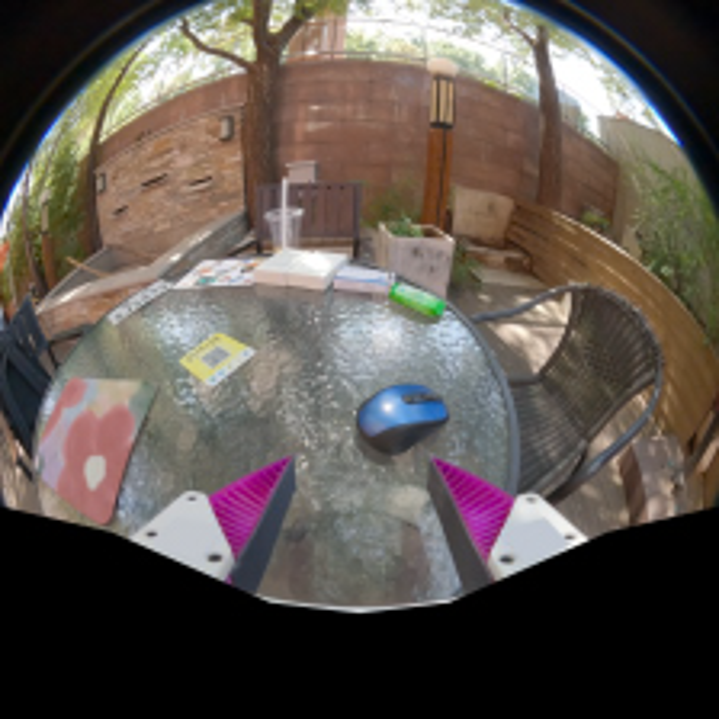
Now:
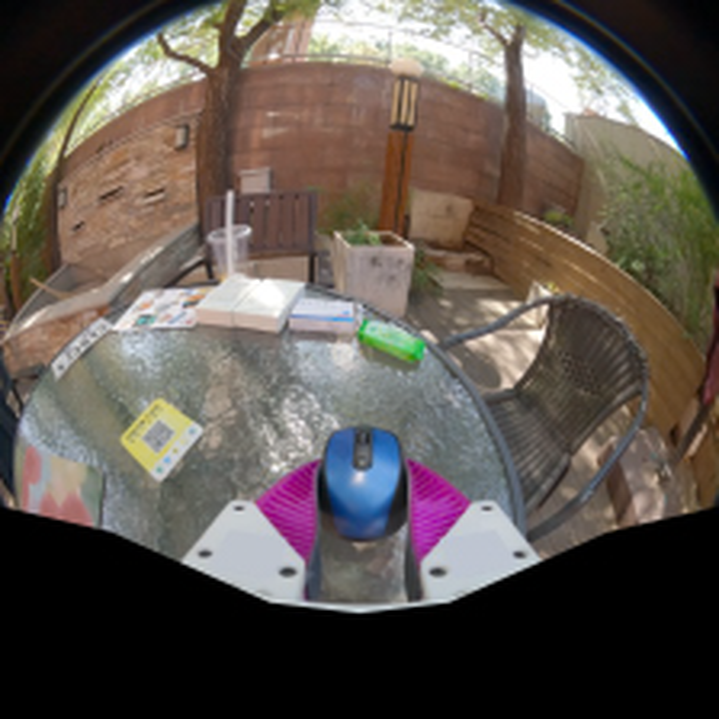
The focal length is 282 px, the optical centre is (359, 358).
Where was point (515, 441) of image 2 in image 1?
[535, 422]
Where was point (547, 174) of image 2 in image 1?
[584, 177]
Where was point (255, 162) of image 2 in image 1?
[300, 155]
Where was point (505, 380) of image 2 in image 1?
[534, 371]
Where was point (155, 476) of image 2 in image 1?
[208, 384]
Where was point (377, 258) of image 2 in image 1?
[418, 249]
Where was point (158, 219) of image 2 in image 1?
[205, 206]
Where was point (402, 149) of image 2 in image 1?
[443, 146]
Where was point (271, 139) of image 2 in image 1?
[315, 133]
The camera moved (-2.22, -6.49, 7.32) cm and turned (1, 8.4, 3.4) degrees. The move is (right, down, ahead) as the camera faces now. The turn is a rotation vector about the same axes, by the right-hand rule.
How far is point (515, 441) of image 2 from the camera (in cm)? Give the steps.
Same point in image 1: (535, 422)
Lens distortion: too large to triangulate
Depth by eye ≈ 70.0 cm
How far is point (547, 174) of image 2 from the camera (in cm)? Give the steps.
Same point in image 1: (584, 177)
Lens distortion: too large to triangulate
Depth by eye ≈ 284.1 cm
